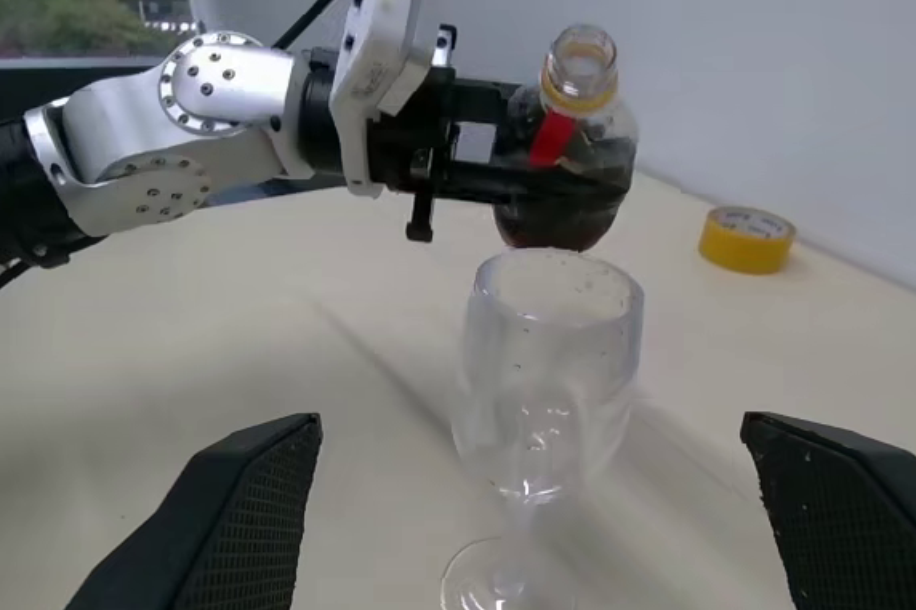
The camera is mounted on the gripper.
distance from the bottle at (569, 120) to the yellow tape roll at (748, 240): 40.2 cm
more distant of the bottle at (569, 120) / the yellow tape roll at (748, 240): the yellow tape roll
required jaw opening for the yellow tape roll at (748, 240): 8.1 cm
